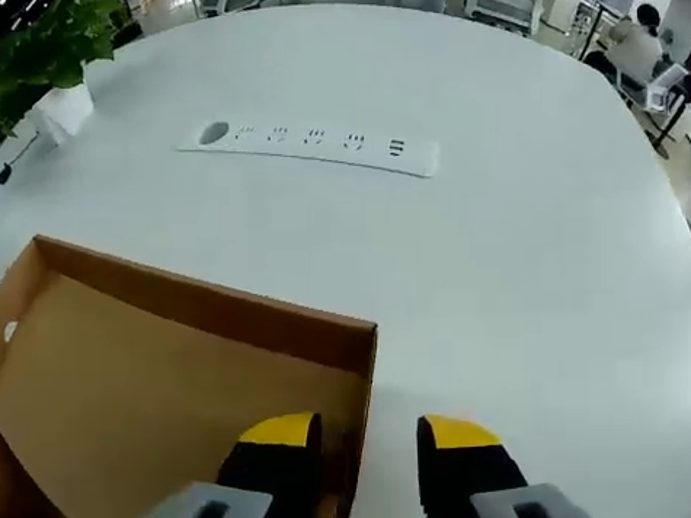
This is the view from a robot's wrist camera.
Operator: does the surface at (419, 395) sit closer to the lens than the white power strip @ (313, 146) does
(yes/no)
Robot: yes
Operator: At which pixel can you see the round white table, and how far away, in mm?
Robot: (525, 259), 229 mm
